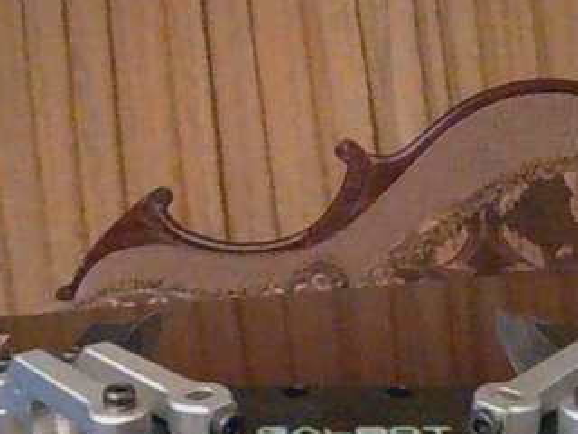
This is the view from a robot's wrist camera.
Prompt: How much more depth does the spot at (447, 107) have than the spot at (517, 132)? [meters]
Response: Around 0.56 metres

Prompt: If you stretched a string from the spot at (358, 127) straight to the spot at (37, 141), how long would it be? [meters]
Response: Around 1.20 metres

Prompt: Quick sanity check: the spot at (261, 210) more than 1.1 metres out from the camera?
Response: Yep

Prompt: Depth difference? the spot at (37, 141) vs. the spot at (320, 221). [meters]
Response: Around 0.64 metres

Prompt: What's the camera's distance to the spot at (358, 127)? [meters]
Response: Around 2.47 metres

